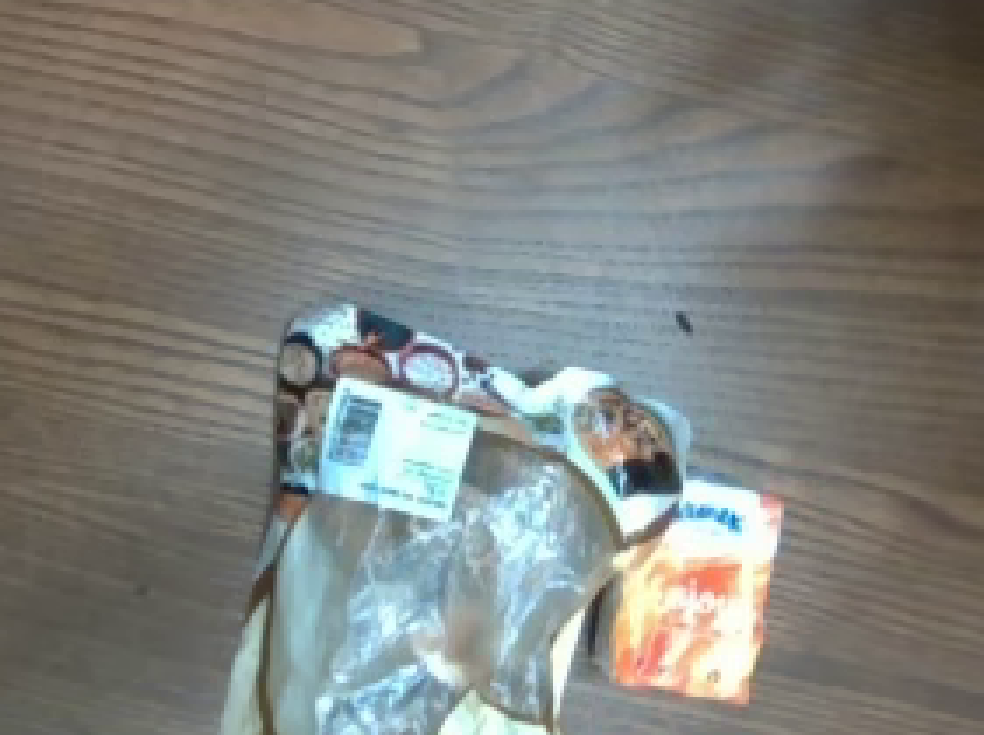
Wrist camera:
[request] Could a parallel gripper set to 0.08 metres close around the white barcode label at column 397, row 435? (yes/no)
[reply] Yes.
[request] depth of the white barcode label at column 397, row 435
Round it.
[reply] About 0.38 metres.
